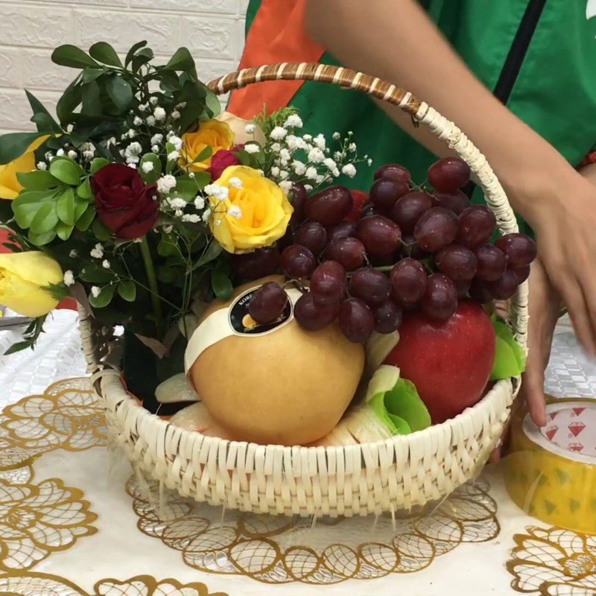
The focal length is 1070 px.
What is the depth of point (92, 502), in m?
0.692
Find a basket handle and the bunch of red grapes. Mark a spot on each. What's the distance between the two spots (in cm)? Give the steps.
Basket handle: at (420, 116), depth ≈ 66.9 cm
Bunch of red grapes: at (389, 253), depth ≈ 64.1 cm
Offset in the image plane ≈ 9.0 cm
Depth offset = 66.9 - 64.1 = 2.8 cm
Distance = sqrt(offset in the image plane^2 + depth offset^2) = sqrt(9.0^2 + 2.8^2) = 9.4 cm
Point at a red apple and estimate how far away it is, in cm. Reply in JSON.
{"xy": [446, 358], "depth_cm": 63.7}
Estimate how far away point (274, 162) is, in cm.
69.2
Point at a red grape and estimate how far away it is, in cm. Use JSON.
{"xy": [256, 263], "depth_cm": 66.9}
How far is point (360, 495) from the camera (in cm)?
62.5
